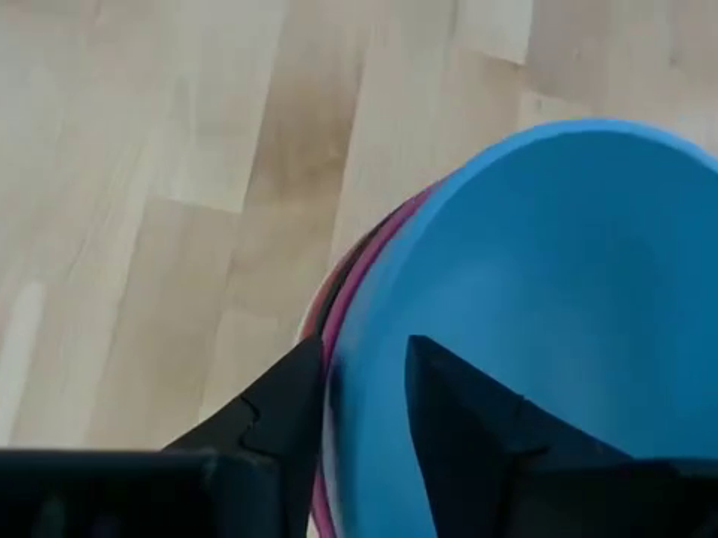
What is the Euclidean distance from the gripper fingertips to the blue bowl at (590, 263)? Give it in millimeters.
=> From the fingertips, the distance to the blue bowl comes to 93 mm.
